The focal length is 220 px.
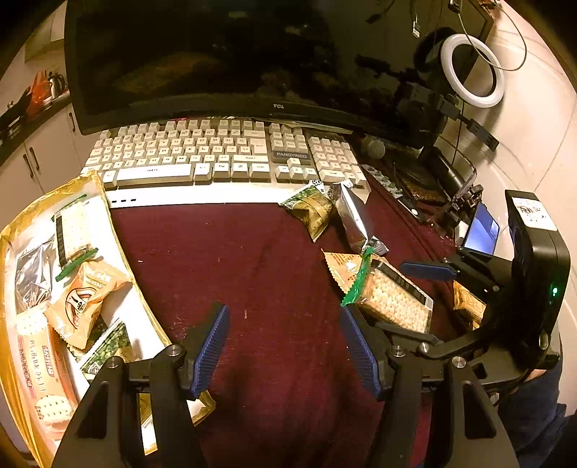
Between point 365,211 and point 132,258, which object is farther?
point 365,211

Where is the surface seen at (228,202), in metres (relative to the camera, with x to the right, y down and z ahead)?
(-0.068, -0.055, 0.254)

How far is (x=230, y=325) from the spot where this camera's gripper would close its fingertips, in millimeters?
65

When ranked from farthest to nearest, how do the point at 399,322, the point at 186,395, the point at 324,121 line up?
1. the point at 324,121
2. the point at 399,322
3. the point at 186,395

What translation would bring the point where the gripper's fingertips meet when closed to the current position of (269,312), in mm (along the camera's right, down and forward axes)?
(-13, 20, 53)

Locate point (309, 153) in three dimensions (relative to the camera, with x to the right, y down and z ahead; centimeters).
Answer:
(3.9, -14.8, 32.2)

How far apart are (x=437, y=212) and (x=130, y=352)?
16.74 inches

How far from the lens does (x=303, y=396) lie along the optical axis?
0.469ft

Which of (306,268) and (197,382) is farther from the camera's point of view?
(306,268)

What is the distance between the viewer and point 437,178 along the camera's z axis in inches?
14.10

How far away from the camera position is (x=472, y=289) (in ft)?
0.46

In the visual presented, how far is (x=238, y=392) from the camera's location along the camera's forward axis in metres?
0.14

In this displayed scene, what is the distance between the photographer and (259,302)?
0.19m

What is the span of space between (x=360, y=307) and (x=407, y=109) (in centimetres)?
41.6

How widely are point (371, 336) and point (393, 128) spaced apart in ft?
1.51

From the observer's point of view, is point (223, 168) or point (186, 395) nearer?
point (186, 395)

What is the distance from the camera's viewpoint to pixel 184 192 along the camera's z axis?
0.25 meters

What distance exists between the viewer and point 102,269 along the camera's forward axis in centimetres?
15.0

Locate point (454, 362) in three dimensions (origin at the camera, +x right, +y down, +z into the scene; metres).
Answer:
(0.068, 0.046, 0.061)

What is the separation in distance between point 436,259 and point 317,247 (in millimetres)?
184

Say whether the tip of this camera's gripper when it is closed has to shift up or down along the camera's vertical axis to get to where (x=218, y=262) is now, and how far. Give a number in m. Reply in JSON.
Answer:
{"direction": "up", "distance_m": 0.021}

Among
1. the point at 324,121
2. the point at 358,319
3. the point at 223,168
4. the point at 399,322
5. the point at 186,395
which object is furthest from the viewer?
the point at 324,121

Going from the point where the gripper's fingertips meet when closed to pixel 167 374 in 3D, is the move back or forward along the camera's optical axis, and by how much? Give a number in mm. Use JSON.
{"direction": "back", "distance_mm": 71}

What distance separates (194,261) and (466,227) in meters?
0.44

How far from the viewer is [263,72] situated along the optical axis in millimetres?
255

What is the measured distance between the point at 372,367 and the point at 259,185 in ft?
0.82

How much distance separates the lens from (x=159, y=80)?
0.22 metres
